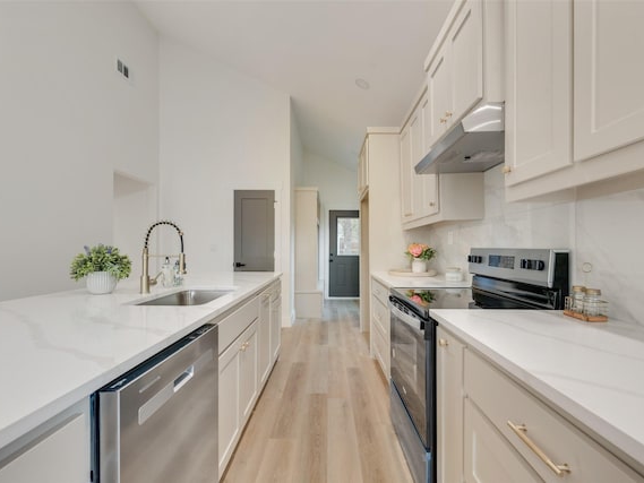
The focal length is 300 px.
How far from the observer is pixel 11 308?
123 centimetres

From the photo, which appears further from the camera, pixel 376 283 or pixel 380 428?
pixel 376 283

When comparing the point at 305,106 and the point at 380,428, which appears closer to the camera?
the point at 380,428

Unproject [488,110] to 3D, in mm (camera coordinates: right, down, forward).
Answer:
(683, -537, 1202)

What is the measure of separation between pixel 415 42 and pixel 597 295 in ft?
8.42

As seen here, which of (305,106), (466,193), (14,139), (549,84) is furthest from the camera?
(305,106)

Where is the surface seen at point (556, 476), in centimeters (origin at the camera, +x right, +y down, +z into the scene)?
(46, 46, 57)

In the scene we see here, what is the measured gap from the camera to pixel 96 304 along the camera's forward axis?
1.29 metres

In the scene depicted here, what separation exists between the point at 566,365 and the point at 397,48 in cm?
298

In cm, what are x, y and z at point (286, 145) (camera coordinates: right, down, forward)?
(-52, -143, 444)

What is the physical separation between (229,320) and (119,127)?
11.4 feet

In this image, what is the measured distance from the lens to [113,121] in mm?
3568

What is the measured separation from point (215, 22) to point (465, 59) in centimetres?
339

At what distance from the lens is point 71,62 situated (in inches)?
118

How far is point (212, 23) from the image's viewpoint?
3584mm

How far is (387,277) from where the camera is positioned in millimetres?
2513

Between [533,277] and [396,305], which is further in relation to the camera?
[396,305]

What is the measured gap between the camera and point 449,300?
150 centimetres

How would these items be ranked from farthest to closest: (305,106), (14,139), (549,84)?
(305,106) > (14,139) > (549,84)

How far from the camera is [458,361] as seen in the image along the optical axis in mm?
1015

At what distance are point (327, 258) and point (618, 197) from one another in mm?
6002

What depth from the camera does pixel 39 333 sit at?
0.87 meters

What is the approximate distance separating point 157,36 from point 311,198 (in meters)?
3.26
